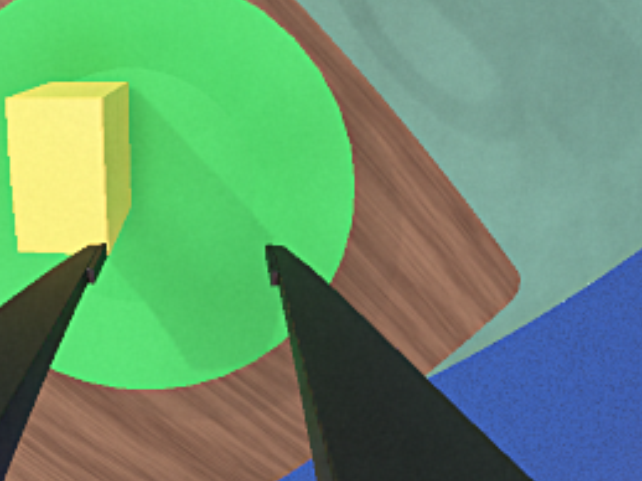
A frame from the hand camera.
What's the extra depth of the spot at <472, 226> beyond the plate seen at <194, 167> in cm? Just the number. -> 4.6
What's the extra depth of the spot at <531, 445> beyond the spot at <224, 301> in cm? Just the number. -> 126.2
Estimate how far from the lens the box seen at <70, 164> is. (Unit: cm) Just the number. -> 18.1
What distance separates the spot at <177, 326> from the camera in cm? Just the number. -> 27.8
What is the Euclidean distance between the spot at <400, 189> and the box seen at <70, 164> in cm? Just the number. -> 16.7
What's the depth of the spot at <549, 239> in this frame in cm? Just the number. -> 31.5
